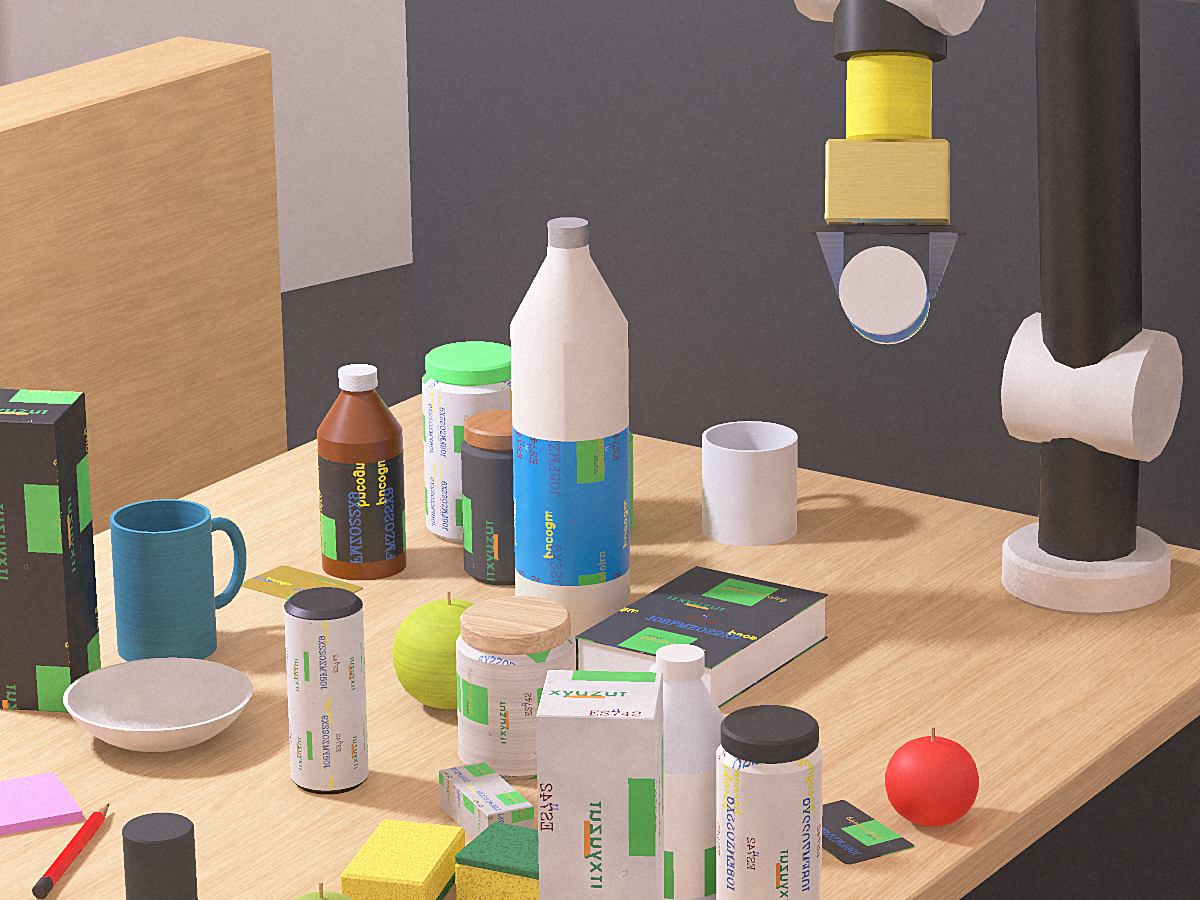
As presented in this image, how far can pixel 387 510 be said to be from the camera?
110.59 inches

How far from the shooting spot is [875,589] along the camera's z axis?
2790 millimetres

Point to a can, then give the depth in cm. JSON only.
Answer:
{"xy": [326, 690], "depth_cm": 240.6}

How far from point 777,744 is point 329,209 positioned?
4.368 metres

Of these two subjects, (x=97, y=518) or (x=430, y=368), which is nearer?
(x=430, y=368)

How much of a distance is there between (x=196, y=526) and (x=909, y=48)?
2.142 ft

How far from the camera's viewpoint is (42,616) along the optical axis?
2553mm

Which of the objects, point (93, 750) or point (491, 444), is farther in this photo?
point (491, 444)

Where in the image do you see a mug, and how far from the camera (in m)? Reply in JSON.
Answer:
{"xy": [749, 483], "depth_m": 2.867}

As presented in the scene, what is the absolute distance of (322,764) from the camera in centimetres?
242.4

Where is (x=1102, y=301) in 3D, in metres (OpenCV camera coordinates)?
(0.375, -0.111, 2.669)

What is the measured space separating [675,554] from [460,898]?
2.137 ft

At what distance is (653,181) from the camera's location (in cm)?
306.8

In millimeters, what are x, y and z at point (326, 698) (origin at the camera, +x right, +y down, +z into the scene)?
(-184, 167, 2408)

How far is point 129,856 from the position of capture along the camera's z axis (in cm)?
217.6

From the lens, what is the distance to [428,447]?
2.885m

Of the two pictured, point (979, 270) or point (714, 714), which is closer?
point (714, 714)

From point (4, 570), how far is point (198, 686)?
162mm

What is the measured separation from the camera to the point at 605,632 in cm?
261.6
